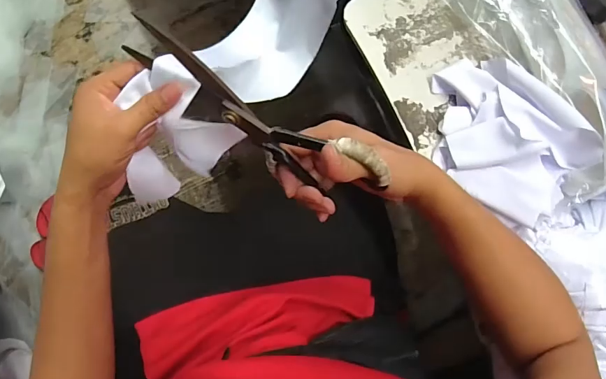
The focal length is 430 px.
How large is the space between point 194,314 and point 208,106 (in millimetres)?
261

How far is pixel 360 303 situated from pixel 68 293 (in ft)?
1.045

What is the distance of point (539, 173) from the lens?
1.321 ft

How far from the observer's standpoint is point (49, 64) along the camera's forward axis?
1192 mm

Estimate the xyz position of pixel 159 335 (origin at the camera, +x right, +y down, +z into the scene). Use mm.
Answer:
(-165, 173, 469)

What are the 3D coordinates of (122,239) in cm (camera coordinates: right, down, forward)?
(-26.9, 7.4, 60.6)

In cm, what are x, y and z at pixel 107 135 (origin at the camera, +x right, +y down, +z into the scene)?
(-14.4, -4.3, 29.9)

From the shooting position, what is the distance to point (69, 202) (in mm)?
310

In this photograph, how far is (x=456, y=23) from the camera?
0.462 meters

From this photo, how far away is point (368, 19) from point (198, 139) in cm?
23.3

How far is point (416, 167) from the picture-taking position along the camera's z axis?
36.2 centimetres

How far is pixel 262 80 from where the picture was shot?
20.42 inches

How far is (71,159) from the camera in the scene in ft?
1.001

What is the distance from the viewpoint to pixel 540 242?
410mm

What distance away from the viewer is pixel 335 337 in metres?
0.456
